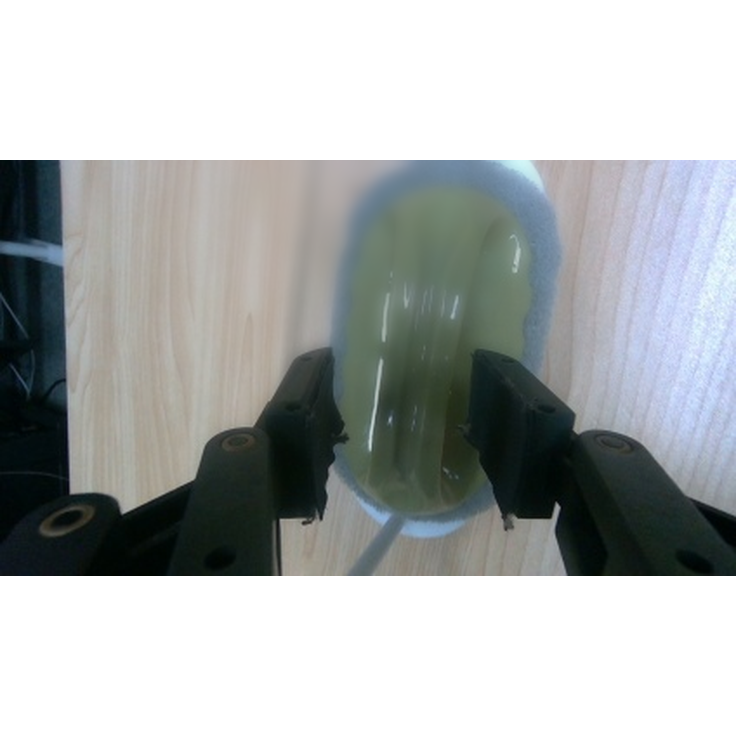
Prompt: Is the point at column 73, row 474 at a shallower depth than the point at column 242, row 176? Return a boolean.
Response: false

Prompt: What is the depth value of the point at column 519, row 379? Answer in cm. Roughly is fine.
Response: approx. 9 cm

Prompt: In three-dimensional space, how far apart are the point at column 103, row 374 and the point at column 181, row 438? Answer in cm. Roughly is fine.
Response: approx. 9 cm

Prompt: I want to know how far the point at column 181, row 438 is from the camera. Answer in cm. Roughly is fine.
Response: approx. 27 cm

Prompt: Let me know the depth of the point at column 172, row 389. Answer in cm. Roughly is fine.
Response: approx. 26 cm

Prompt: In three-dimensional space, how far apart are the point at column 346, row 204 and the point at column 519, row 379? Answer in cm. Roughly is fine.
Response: approx. 14 cm

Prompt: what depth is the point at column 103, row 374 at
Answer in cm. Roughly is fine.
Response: approx. 29 cm

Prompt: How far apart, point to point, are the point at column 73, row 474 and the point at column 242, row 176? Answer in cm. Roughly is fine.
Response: approx. 30 cm

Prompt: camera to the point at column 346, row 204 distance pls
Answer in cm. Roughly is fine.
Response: approx. 19 cm

